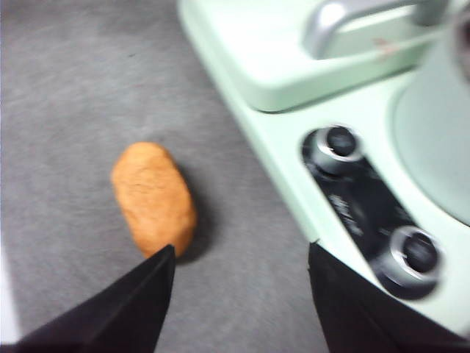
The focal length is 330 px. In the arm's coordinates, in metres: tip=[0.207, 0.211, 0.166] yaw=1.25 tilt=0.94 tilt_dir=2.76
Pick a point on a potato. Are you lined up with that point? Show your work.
Potato: at (153, 198)
Where the gripper would land if lowered straight down: (224, 319)
Offset right in the image ~ -0.055 m
Offset up in the image ~ 0.071 m
Image right, in the arm's axes = (cos(yaw), sin(yaw)) = (cos(1.25), sin(1.25)) = (0.315, 0.949)
Image up, in the arm's axes = (-sin(yaw), cos(yaw)) = (-0.949, 0.315)
Move = offset right * image right + offset up * image up = -0.055 * (0.315, 0.949) + 0.071 * (-0.949, 0.315) = (-0.085, -0.030) m
Target = tip + move = (0.207, 0.211) + (-0.085, -0.030) = (0.122, 0.181) m
Distance to move = sqrt((-0.085)**2 + (-0.030)**2) = 0.090 m
Lined up (within 0.02 m)? 0.090 >= 0.02, so no
